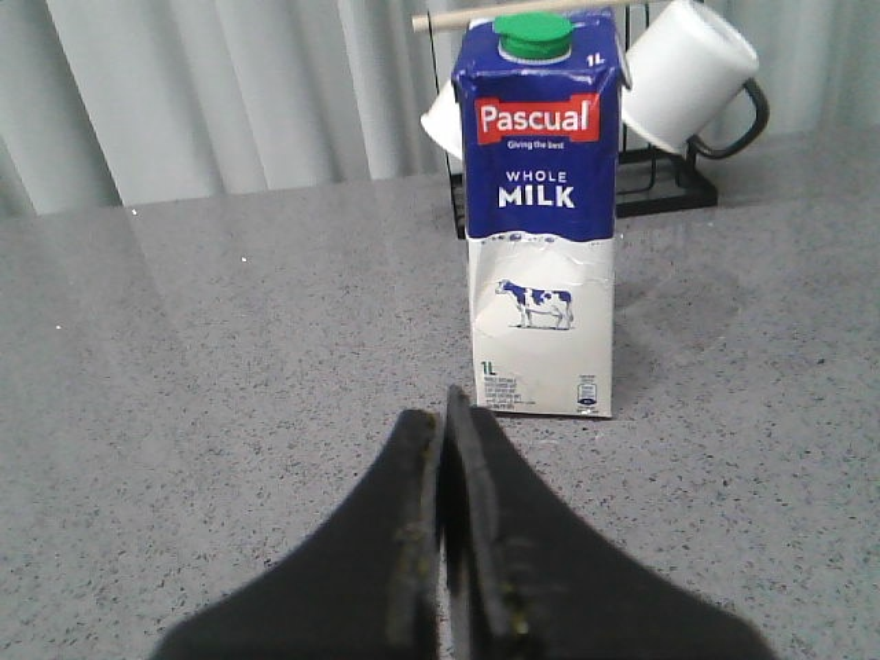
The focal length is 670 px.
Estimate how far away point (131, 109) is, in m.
0.73
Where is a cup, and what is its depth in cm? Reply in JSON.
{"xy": [692, 62], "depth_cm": 49.0}
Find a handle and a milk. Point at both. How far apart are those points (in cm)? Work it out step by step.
Handle: pixel (762, 109), depth ≈ 50.7 cm
Milk: pixel (539, 120), depth ≈ 29.5 cm
Offset in the image plane ≈ 20.7 cm
Depth offset = 50.7 − 29.5 = 21.2 cm
Straight-line distance = √(offset in the image plane² + depth offset²) = √(20.7² + 21.2²) = 29.6 cm
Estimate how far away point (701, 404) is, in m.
0.37
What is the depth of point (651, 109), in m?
0.52
